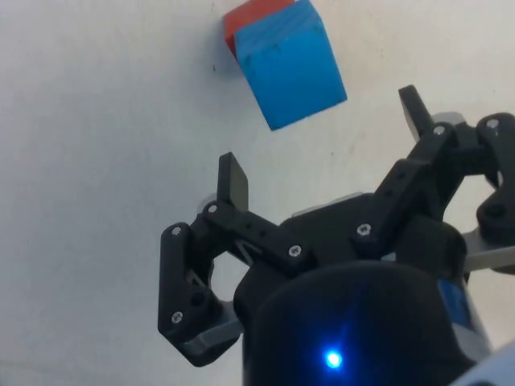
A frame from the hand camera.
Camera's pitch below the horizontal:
54 deg
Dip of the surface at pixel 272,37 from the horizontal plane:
89 deg
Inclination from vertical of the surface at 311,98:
89 deg
